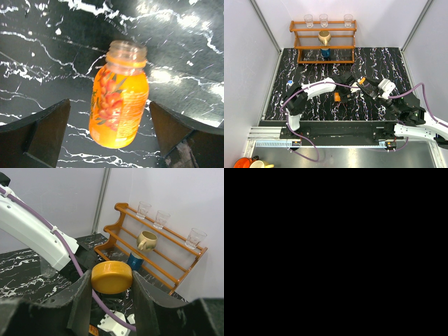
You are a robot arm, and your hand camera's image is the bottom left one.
- What depth would a depth sensor at the camera report for the orange cap at <111, 276> (centimetres)?
- about 11.8 cm
- Say the depth of point <202, 267>. Answer in centimetres.
- about 66.3 cm
- Can you tell how far point <41, 273> is from the camera (centimetres)?
- about 63.3 cm
- Work out how far point <23, 171> is from the camera's viewpoint. Answer in centimetres.
- about 62.6 cm
- Need to know if point <213, 229> is further from the camera than point <114, 267>. (Y/N)
- Y
- How much distance lies between the orange cap at <111, 276> and point <213, 229>, point to point (centimetres)?
- about 65.2 cm
- Point <220, 267> closer than 130 cm to the lens? (Y/N)
- Y
- Point <220, 267> and point <202, 267>: distance (centimetres)?
- about 7.0 cm
